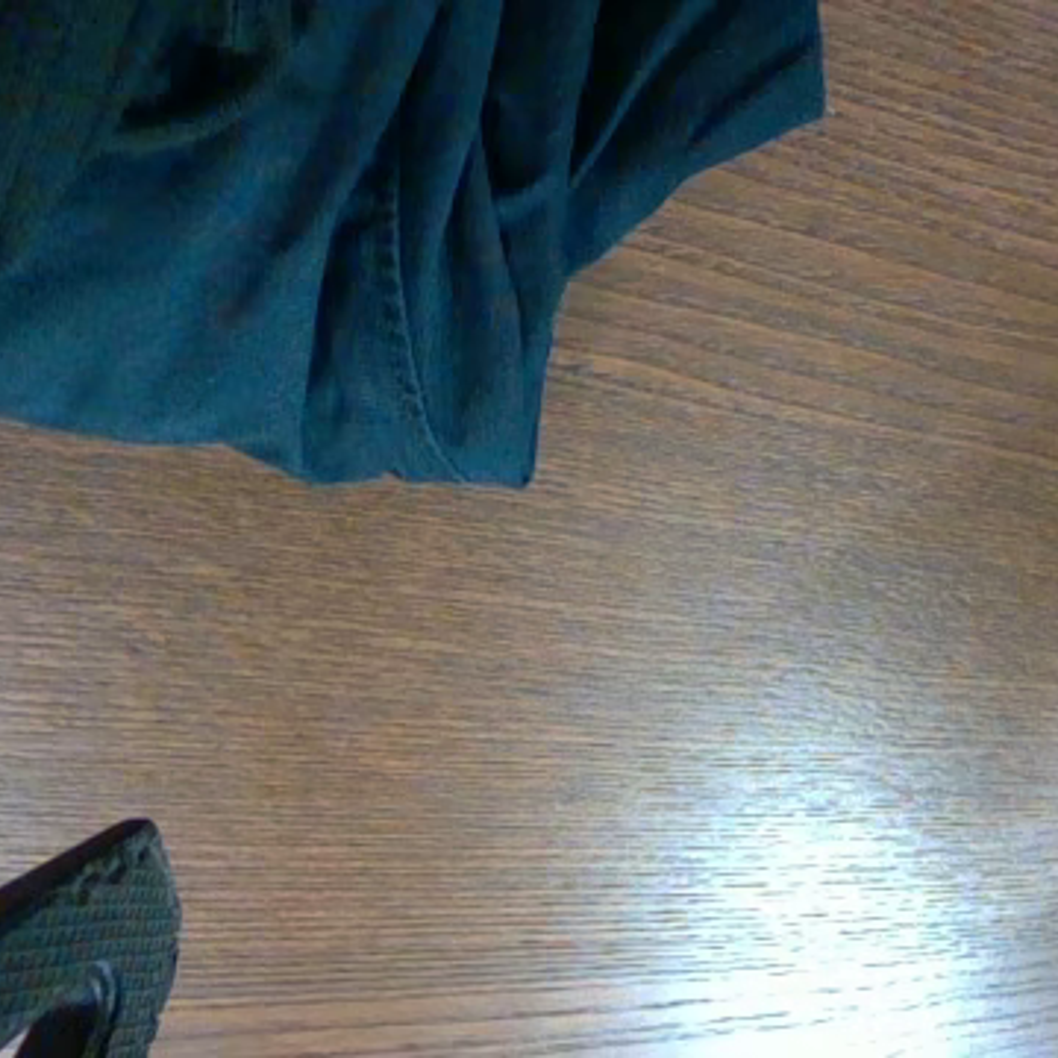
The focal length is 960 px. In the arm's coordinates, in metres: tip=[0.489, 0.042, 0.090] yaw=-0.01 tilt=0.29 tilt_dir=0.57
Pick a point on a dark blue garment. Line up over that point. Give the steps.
Dark blue garment: at (277, 292)
Spot straight below the gripper: (517, 559)
Gap right in the image ≈ -0.036 m
Gap up in the image ≈ 0.053 m
Image right, in the arm's axes = (cos(yaw), sin(yaw)) = (cos(-0.01), sin(-0.01)) = (1.000, -0.010)
Image up, in the arm's axes = (-sin(yaw), cos(yaw)) = (0.010, 1.000)
Move = gap right × image right + gap up × image up = -0.036 × (1.000, -0.010) + 0.053 × (0.010, 1.000) = (-0.035, 0.053) m
New position = tip + move = (0.489, 0.042) + (-0.035, 0.053) = (0.454, 0.095) m
Distance to move = √((-0.035)² + 0.053²) = 0.064 m
Lined up already (within 0.02 m)? 0.064 ≥ 0.02, so no
